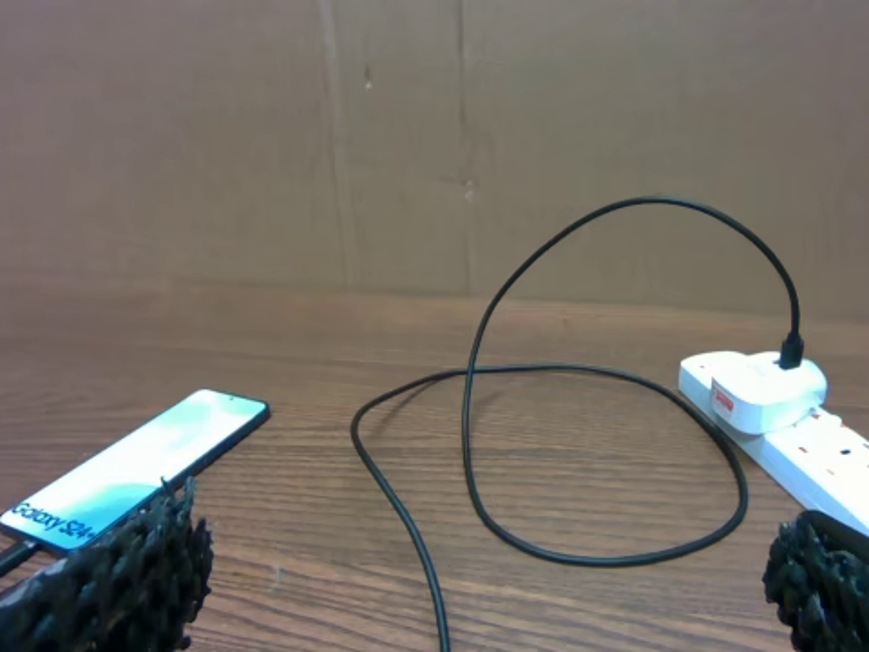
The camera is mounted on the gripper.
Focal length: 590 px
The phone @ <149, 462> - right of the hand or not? No
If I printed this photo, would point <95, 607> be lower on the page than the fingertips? Yes.
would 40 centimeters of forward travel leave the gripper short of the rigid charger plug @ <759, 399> No
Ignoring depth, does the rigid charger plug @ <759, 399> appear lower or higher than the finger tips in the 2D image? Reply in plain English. In the 2D image, the rigid charger plug @ <759, 399> appears higher than the finger tips.
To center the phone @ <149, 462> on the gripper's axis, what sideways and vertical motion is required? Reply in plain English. Aligning the claw with the phone @ <149, 462> in the gripper frame takes 239 millimeters left and 176 millimeters down.
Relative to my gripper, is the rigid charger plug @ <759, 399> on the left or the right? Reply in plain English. In the photo, the rigid charger plug @ <759, 399> is found to the right of the gripper.
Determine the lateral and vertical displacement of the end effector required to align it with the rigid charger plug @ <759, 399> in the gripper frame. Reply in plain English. The sideways and vertical offset from the gripper's axis to the rigid charger plug @ <759, 399> is 158 millimeters right and 123 millimeters down.
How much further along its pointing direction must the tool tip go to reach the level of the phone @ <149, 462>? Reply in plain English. The axial distance from the jaws to the phone @ <149, 462> is 244 millimeters.
